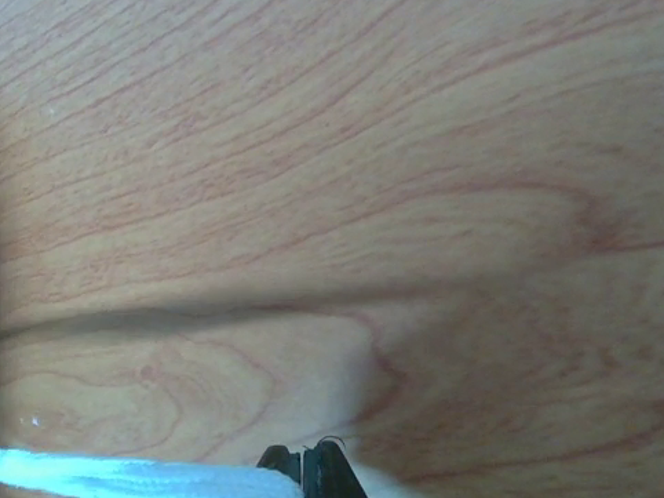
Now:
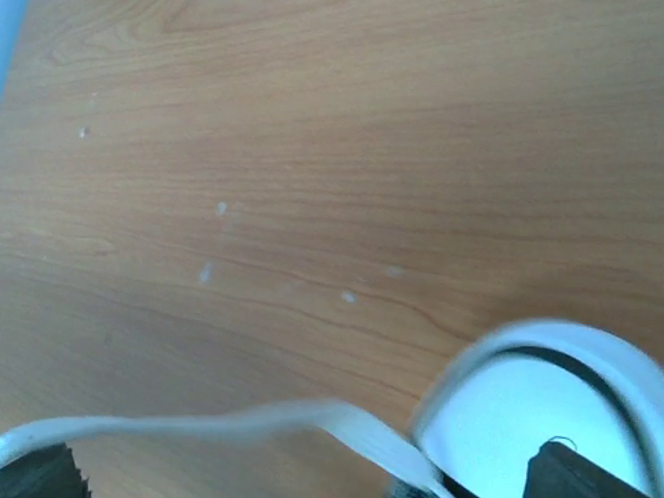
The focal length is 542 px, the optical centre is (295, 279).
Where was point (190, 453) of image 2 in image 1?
out of view
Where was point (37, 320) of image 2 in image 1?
out of view
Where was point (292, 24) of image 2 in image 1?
out of view
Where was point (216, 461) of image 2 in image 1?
out of view
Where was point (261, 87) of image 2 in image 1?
out of view
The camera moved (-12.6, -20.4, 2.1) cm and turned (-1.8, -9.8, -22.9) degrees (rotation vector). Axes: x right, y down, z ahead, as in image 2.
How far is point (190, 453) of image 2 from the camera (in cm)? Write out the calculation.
In image 1: out of view, so can't triangulate
Estimated depth ≈ 28.7 cm
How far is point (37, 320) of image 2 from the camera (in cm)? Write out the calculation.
In image 1: out of view, so can't triangulate
Estimated depth ≈ 43.0 cm
